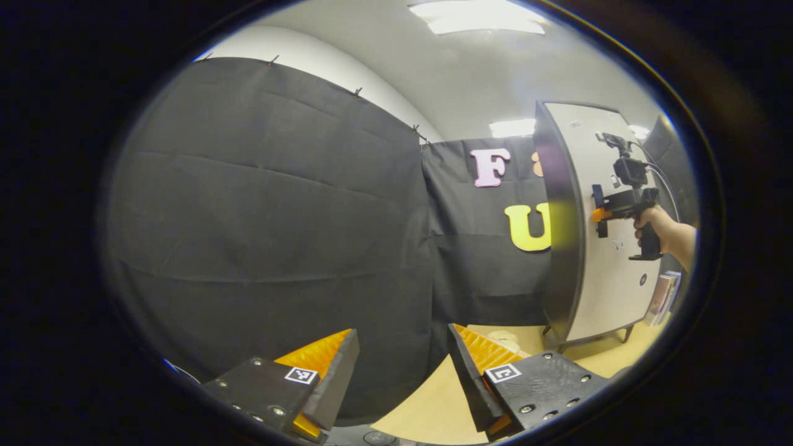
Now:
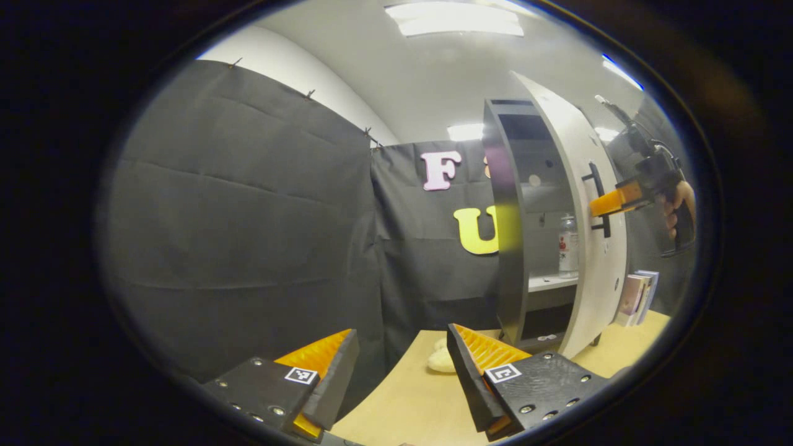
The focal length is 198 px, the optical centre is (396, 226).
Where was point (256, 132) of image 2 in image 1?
[310, 128]
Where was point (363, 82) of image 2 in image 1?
[402, 80]
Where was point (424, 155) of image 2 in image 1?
[473, 152]
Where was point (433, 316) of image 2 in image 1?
[480, 311]
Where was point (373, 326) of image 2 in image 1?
[422, 320]
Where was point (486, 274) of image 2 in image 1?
[535, 270]
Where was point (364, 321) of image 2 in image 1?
[414, 315]
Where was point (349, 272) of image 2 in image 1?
[403, 266]
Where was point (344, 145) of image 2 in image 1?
[395, 141]
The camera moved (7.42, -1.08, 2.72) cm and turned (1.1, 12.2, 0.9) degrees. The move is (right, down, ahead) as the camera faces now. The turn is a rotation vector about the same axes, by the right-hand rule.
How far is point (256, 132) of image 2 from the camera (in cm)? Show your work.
Match in image 1: (310, 128)
Lens distortion: too large to triangulate
Depth ≈ 59.9 cm
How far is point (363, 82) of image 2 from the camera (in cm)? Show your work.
Match in image 1: (402, 80)
Lens distortion: too large to triangulate
Depth ≈ 209.8 cm
